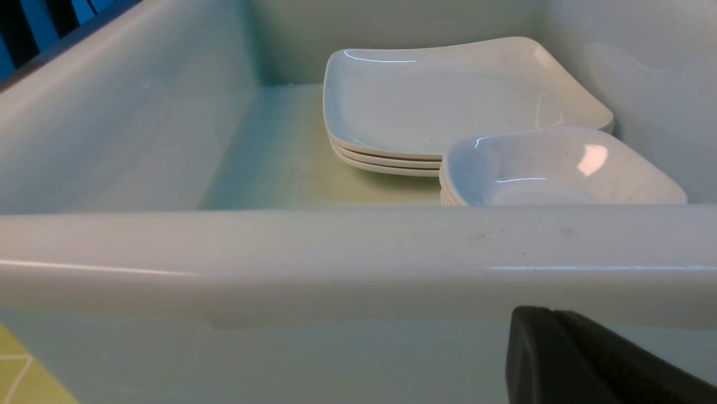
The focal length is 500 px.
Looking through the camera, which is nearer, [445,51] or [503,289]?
[503,289]

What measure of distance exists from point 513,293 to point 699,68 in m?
0.272

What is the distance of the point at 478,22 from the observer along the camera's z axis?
559 mm

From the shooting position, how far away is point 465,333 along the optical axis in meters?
0.133

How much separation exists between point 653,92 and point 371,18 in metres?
0.301

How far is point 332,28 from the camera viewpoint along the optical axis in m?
0.553

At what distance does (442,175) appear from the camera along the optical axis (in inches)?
12.03

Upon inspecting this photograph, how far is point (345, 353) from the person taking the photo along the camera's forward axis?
0.144 metres

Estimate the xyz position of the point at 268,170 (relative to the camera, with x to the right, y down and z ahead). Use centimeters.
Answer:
(-8.1, -3.3, 44.3)

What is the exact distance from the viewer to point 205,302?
128mm

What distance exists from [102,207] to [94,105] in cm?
5.4

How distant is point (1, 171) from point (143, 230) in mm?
113

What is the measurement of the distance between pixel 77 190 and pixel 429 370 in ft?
0.648

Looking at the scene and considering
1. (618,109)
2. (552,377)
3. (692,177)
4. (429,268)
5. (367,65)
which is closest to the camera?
(552,377)

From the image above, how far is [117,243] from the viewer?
0.435 feet

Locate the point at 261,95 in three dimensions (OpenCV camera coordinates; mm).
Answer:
(-111, -125, 564)

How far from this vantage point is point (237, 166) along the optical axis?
44.9cm

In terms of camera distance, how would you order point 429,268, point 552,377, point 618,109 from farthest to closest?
1. point 618,109
2. point 429,268
3. point 552,377

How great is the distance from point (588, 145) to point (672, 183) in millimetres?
62

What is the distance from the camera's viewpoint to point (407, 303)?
0.127 metres

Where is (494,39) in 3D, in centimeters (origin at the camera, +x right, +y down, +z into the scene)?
(14.8, -18.7, 56.4)

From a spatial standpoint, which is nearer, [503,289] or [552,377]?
[552,377]

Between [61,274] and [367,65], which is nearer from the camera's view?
[61,274]
